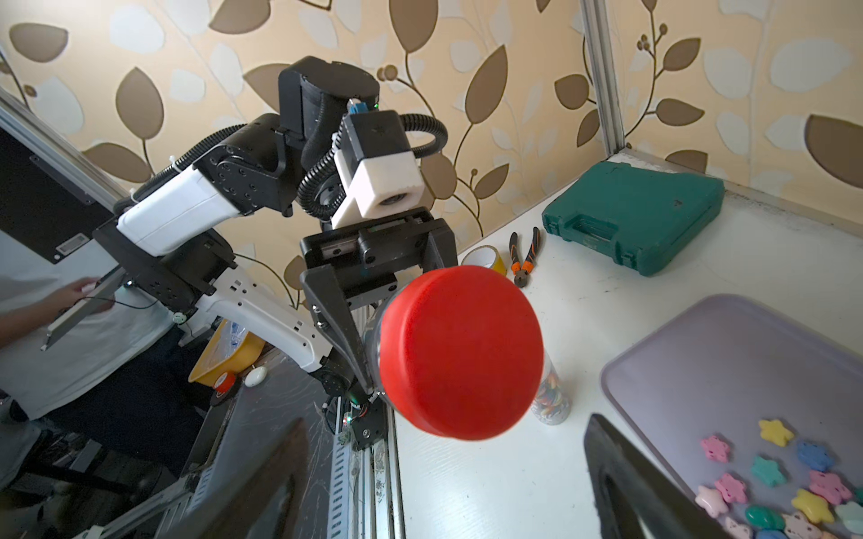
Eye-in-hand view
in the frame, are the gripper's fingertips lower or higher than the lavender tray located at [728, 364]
lower
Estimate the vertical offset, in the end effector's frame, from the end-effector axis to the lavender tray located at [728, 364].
171 mm down
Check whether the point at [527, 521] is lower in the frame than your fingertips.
yes
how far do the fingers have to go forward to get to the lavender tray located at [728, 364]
approximately 209 mm
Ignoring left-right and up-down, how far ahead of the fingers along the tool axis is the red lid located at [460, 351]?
approximately 22 mm
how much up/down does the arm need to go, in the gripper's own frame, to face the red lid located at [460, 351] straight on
12 mm up
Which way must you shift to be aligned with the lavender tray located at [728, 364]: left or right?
right
